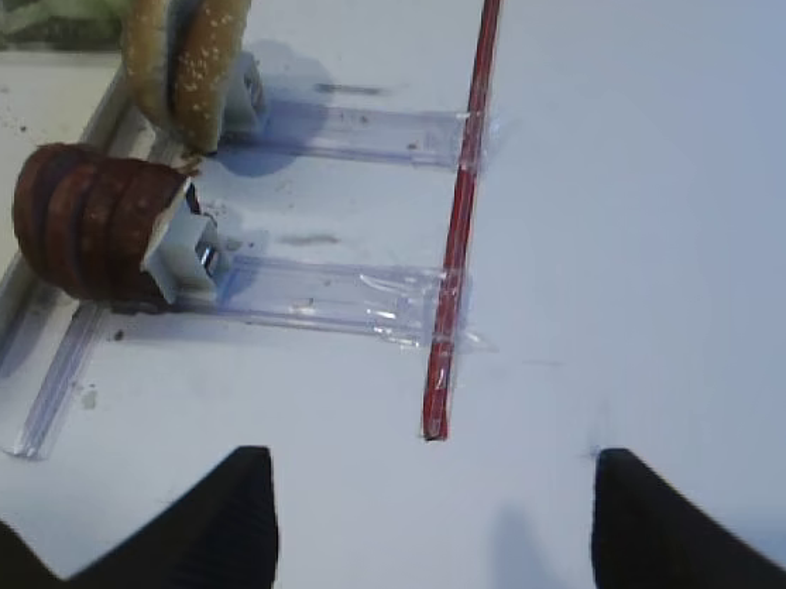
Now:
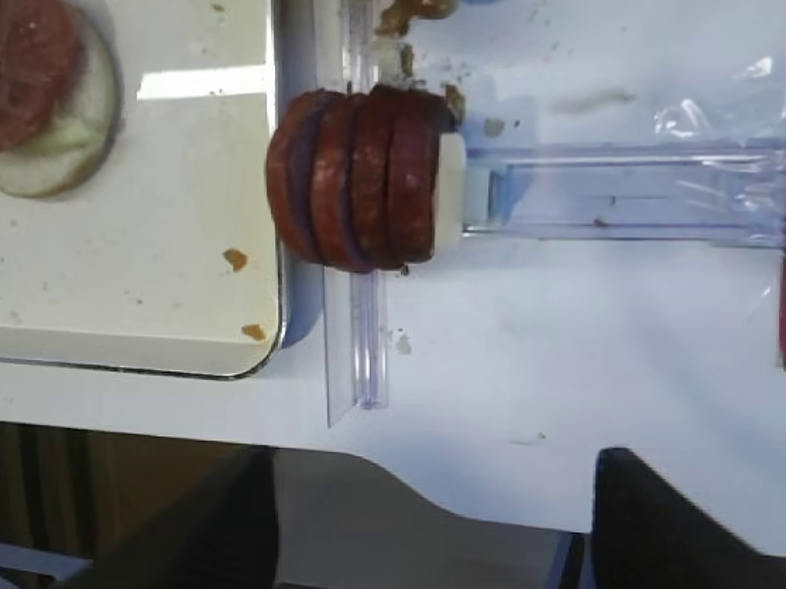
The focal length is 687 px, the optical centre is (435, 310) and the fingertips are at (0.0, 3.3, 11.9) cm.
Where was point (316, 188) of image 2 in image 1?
[61, 185]
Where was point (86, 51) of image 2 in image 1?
out of view
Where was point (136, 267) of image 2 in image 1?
out of view
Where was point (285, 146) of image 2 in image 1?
[48, 156]
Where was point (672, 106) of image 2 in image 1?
[366, 249]
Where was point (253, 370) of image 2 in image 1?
out of view
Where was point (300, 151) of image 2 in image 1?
[60, 162]
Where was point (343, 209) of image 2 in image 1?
[76, 205]
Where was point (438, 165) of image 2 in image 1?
[170, 204]
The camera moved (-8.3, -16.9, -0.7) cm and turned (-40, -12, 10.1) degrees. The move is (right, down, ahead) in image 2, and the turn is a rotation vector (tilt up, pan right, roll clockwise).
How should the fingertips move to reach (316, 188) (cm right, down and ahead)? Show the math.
Same point in image 1: (61, 185)
Lens distortion: small
With the camera's turn undone = (61, 185) rotated by (40, 12, -10.1) degrees = (47, -350)
Shift in y = -350 - 188 = -538 px
Pixels from centre = -350 - 310 = -660 px
Depth = (focal length * move down - pixels from centre * move ahead) / shift = (687 * (-16.9) - (-660) * (-0.7)) / (-538) = (-11610.3 - 462) / (-538) = -12072.3 / (-538) = 22.4 cm
Right of the camera = (x - centre x) * depth / focal length = (316 - 435) * 22.4 / 687 = -3.9 cm
Down from the camera = (y - centre y) * depth / focal length = (188 - 310) * 22.4 / 687 = -4.0 cm
From the fingertips = (right, down, depth) - fingertips = (-3.9, -4.0, 22.4) - (0.0, 3.3, 11.9) = (-3.9, -7.3, 10.5) cm
If I closed now, would that point be between the fingertips? no
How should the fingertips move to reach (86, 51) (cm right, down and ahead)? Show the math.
Same point in image 1: out of view, so can't triangulate
Depth: about 29.1 cm
Right of the camera: about -14.6 cm
Down from the camera: about -10.8 cm
From the fingertips = (right, down, depth) - fingertips = (-14.6, -10.8, 29.1) - (0.0, 3.3, 11.9) = (-14.6, -14.1, 17.2) cm
If I closed now, would that point be between the fingertips? no
